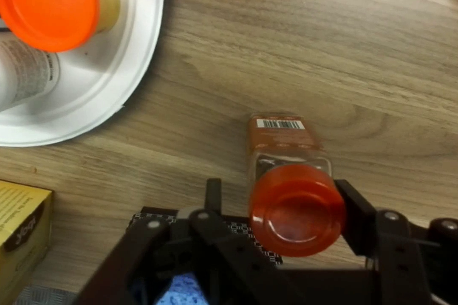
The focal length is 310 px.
> In this image, is the orange lid near (x=297, y=217) narrower than 0.02 meters?
[a] No
[b] Yes
a
> Depth estimate for the white plate, please.
[a] 0.102 meters
[b] 0.212 meters
[c] 0.444 meters
b
